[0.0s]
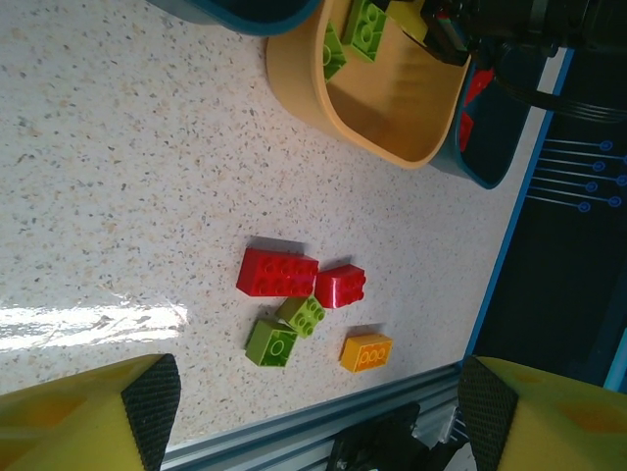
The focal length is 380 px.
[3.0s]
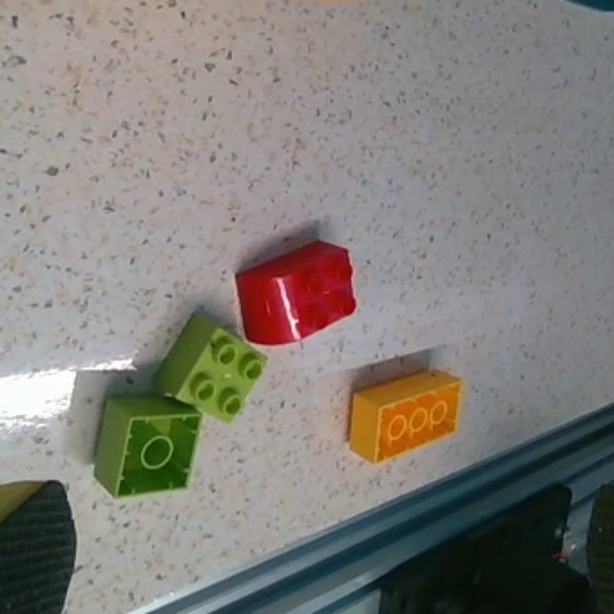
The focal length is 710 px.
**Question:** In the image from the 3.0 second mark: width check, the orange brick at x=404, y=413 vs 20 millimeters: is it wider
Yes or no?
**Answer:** yes

